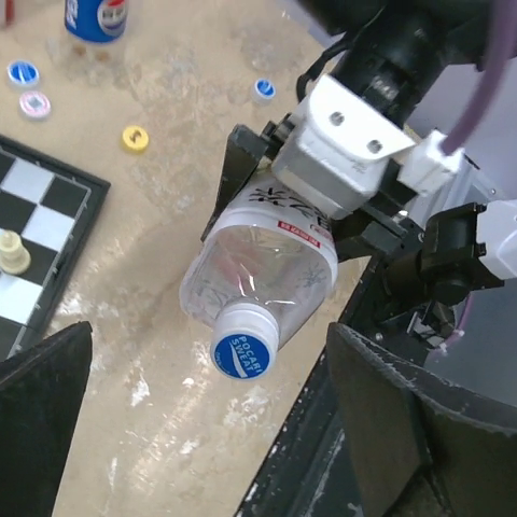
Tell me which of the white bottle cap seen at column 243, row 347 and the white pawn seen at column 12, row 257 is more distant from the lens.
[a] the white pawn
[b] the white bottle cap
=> a
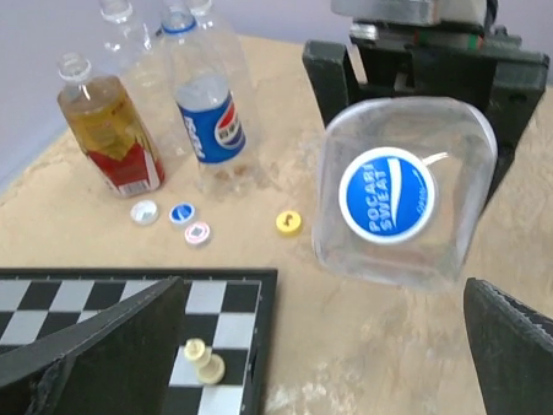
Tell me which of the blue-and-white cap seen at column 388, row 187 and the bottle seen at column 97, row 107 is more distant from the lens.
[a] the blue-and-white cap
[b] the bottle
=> b
